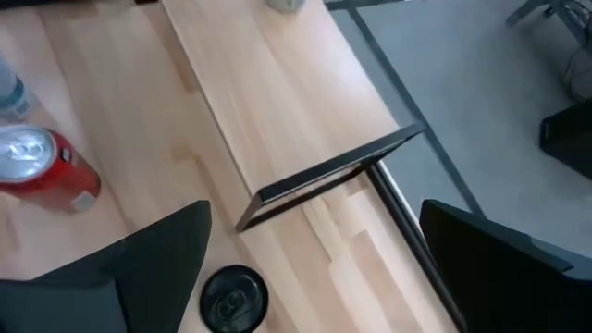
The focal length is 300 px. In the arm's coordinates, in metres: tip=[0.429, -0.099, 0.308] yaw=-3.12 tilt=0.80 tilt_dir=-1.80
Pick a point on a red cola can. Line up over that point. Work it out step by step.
Red cola can: pixel (48, 176)
Going straight down, the gripper lands at: (244, 272)
Error right in the image ≈ -0.186 m
Error up in the image ≈ 0.067 m
Image right, in the arm's axes = (cos(yaw), sin(yaw)) = (cos(-3.12), sin(-3.12)) = (-1.000, -0.022)
Image up, in the arm's axes = (-sin(yaw), cos(yaw)) = (0.022, -1.000)
Move = error right · image right + error up · image up = -0.186 · (-1.000, -0.022) + 0.067 · (0.022, -1.000) = (0.187, -0.063) m
New position = tip + move = (0.429, -0.099) + (0.187, -0.063) = (0.616, -0.162) m
Distance to move = √(0.187² + (-0.063)²) = 0.197 m
Already lined up (within 0.02 m)? 0.197 ≥ 0.02, so no
